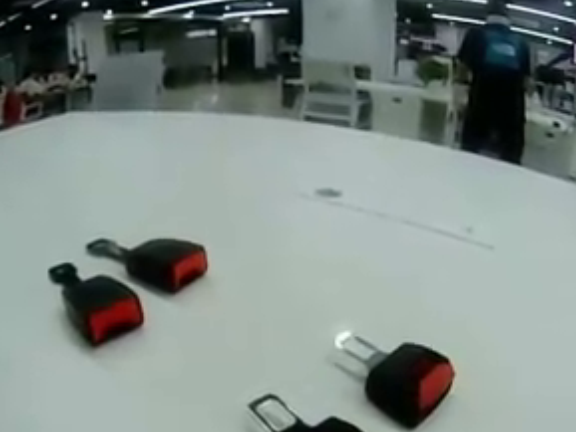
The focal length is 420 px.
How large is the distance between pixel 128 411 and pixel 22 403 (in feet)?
0.264

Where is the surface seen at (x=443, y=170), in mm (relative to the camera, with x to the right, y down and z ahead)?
(341, -111, 881)

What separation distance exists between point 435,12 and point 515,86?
10.442 feet

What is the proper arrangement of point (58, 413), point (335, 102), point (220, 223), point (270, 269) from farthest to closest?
point (335, 102) > point (220, 223) > point (270, 269) > point (58, 413)

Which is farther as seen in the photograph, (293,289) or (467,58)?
(467,58)

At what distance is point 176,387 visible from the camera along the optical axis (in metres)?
0.256

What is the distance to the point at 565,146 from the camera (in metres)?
2.811

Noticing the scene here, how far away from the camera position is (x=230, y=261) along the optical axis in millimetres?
431

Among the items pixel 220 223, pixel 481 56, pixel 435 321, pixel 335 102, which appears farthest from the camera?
pixel 335 102

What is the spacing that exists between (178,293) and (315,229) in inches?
8.21

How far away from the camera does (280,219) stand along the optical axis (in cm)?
54.4

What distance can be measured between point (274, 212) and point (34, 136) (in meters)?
1.152

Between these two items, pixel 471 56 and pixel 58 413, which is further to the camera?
pixel 471 56

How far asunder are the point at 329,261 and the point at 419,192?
0.335 m

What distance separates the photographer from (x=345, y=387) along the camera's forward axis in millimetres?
266

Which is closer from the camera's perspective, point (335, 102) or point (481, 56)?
point (481, 56)

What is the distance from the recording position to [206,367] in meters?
0.278

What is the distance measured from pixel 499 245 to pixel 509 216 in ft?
0.523

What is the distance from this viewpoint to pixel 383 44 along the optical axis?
15.660 feet

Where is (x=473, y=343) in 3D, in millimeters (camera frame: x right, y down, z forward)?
(158, 97, 317)

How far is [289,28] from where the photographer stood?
17.938 ft

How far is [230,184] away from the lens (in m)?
0.686

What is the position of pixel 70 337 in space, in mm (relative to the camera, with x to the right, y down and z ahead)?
(-176, 94, 299)
